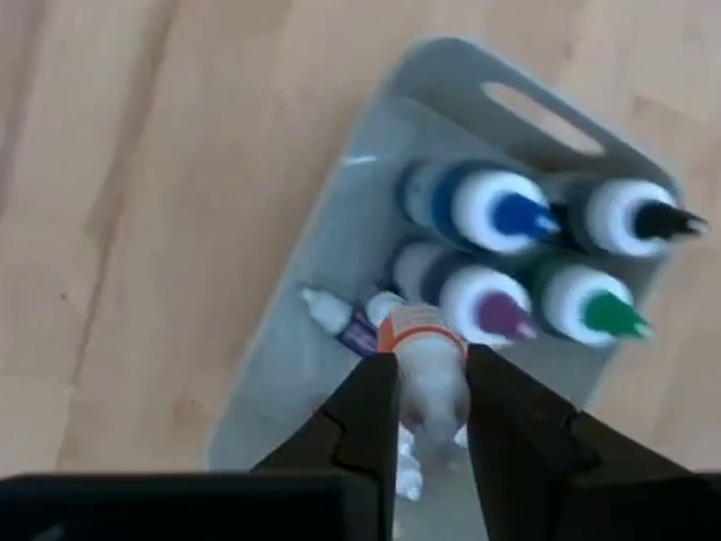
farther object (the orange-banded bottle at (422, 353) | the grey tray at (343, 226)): grey tray
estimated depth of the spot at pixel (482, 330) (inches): 7
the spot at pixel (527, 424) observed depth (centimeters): 7
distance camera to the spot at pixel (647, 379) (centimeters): 32
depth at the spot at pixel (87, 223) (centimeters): 25
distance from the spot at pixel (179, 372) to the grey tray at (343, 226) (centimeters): 11
